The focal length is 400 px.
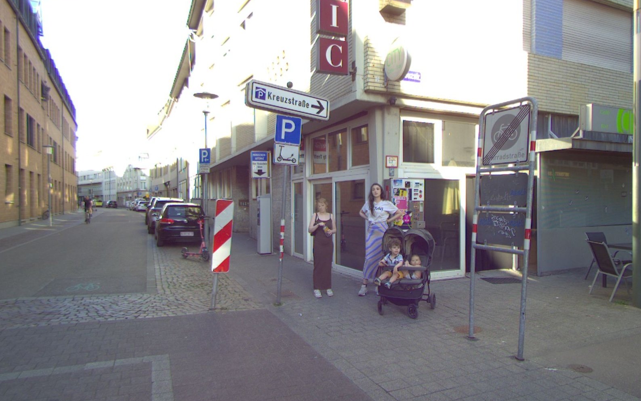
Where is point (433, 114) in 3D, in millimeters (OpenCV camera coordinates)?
(2166, -1595, 7613)

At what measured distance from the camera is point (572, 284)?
7.05m

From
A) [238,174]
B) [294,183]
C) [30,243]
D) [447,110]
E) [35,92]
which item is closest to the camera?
[447,110]

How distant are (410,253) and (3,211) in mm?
25337

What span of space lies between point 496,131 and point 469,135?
30cm

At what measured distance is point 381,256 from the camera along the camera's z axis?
5.60 m

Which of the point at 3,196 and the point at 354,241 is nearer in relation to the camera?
the point at 354,241

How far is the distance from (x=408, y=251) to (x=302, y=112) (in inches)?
103

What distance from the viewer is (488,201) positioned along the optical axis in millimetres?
4442

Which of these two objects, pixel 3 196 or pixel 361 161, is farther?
pixel 3 196

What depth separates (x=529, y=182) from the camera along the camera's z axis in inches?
323

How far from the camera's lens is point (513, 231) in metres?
8.42

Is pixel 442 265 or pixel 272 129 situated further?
pixel 442 265

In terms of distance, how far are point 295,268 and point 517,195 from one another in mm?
5020

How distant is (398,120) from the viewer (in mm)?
7318

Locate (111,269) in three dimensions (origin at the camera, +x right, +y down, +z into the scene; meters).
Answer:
(-4.44, 1.41, 8.52)

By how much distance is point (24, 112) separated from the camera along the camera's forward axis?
89.6 feet

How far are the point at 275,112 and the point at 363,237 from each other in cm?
237

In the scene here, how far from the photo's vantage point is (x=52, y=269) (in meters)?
8.42

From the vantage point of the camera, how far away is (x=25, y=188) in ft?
89.7

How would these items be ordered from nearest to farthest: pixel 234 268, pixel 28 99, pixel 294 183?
pixel 234 268, pixel 294 183, pixel 28 99

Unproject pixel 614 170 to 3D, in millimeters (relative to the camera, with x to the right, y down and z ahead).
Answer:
(6898, -671, 9223)

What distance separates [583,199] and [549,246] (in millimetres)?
1555
